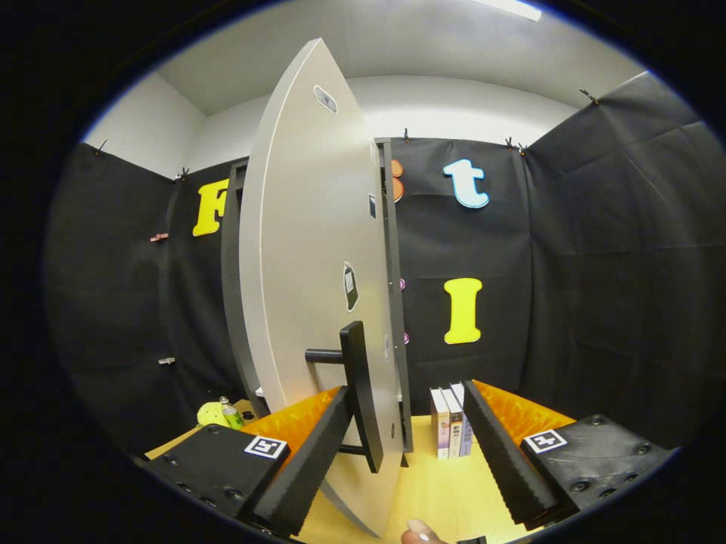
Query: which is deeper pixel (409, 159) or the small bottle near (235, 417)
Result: Of the pair pixel (409, 159) and the small bottle near (235, 417), the one farther out is pixel (409, 159).
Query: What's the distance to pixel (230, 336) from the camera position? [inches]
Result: In camera coordinates, pixel (230, 336) has a depth of 17.7 in.
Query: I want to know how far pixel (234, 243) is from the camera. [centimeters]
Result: In camera coordinates, pixel (234, 243) has a depth of 50.2 cm.
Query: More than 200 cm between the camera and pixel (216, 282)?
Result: no
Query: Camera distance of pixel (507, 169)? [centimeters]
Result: Measured from the camera, pixel (507, 169) is 87.5 cm away.
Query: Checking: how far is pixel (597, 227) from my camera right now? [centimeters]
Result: The camera sees pixel (597, 227) at a depth of 49.6 cm.
